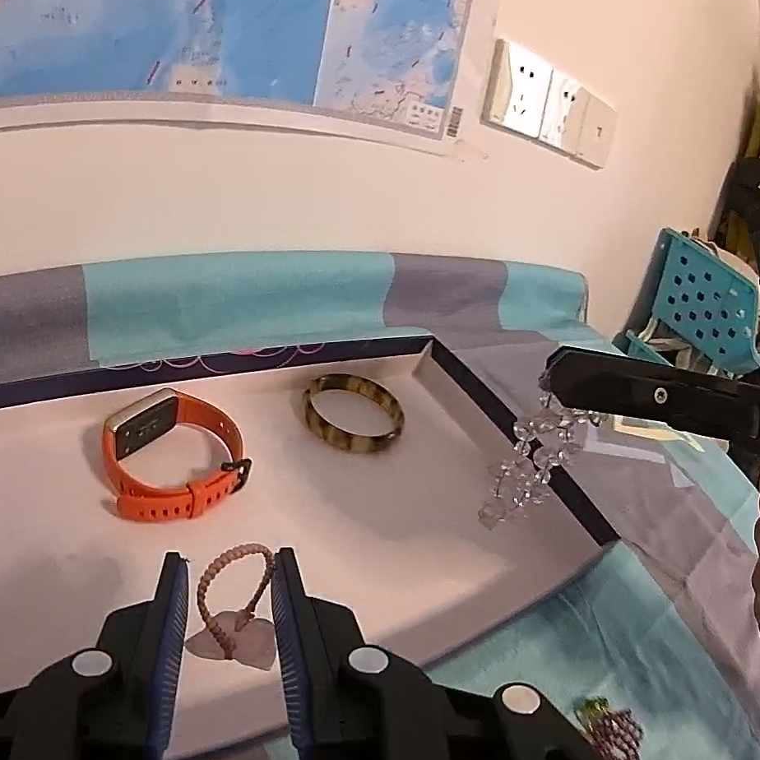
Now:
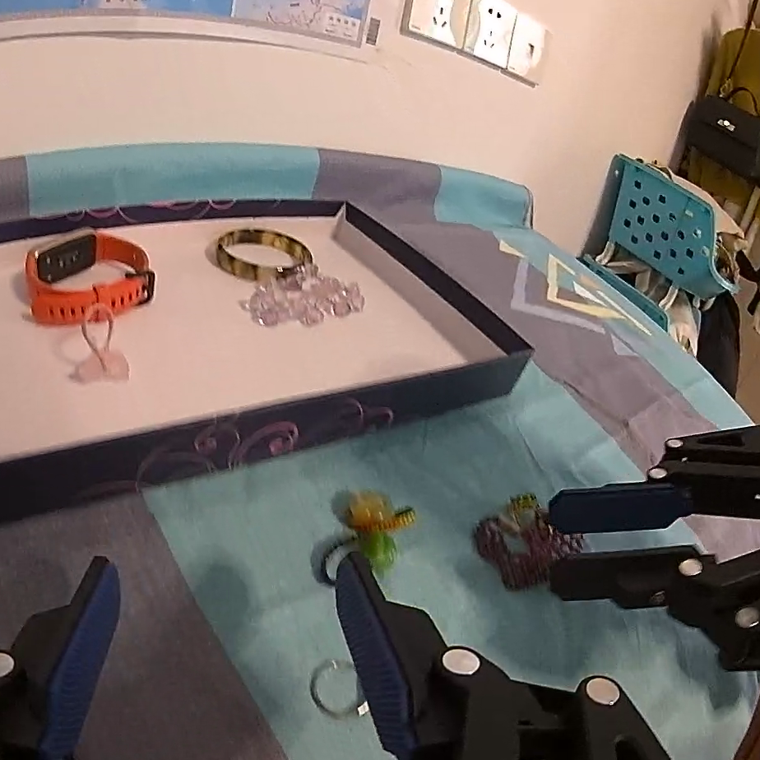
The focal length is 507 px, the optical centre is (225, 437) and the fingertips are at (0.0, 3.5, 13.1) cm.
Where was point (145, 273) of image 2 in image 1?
[241, 461]
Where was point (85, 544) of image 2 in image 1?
out of view
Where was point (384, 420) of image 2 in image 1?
[482, 633]
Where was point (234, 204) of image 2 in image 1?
[322, 348]
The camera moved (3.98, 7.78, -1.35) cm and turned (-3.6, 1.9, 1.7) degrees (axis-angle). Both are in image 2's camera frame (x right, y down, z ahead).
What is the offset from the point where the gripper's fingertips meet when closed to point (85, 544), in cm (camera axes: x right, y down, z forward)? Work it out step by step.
Match in image 1: out of view, so can't triangulate
Estimated depth ≈ 15.7 cm
Right of the camera ≈ -4.5 cm
Down from the camera ≈ 3.5 cm
Offset = (right, down, depth) - fingertips = (-4.5, 3.5, 15.7) - (0.0, 3.5, 13.1) = (-4.5, 0.0, 2.6) cm
If I closed now, would that point be between the fingertips? no
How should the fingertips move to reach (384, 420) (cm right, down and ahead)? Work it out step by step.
Match in image 1: (482, 633)
Lens distortion: too large to triangulate
Estimated depth ≈ 20.4 cm
Right of the camera ≈ 6.6 cm
Down from the camera ≈ -0.7 cm
Offset = (right, down, depth) - fingertips = (6.6, -0.7, 20.4) - (0.0, 3.5, 13.1) = (6.6, -4.2, 7.3) cm
If I closed now, would that point be between the fingertips? no
